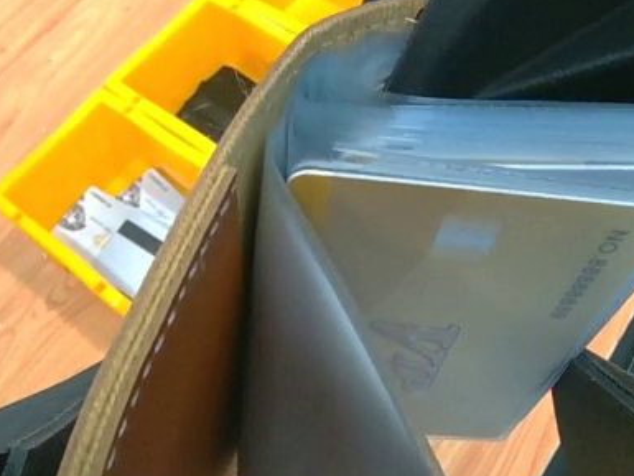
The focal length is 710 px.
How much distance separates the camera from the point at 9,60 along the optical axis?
2.260 ft

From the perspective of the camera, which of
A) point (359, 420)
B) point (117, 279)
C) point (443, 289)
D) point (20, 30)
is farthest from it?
point (20, 30)

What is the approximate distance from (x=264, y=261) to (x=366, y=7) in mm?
37

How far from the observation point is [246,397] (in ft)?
0.342

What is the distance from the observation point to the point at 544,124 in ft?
0.306

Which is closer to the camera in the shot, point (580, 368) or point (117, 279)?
point (580, 368)

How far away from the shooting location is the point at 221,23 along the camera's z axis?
59.2cm

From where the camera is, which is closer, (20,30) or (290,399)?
(290,399)

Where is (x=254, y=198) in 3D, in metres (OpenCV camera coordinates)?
(-0.008, -0.005, 0.092)

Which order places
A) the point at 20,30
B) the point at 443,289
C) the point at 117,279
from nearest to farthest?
the point at 443,289 < the point at 117,279 < the point at 20,30

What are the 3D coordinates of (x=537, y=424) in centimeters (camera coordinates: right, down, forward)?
(14.9, 12.6, 46.7)

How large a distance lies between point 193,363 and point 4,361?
513 millimetres

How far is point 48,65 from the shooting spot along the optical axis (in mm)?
679

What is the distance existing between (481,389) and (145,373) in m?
0.078

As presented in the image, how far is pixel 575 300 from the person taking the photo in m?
0.109

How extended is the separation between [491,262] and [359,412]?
0.106 ft

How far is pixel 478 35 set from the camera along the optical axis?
0.088 m

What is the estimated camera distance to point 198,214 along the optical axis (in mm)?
82

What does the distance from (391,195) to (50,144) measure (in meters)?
0.490

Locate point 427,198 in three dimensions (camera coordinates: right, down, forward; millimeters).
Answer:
(15, -5, 93)

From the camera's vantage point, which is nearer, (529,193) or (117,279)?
(529,193)

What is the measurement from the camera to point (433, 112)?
0.094 m
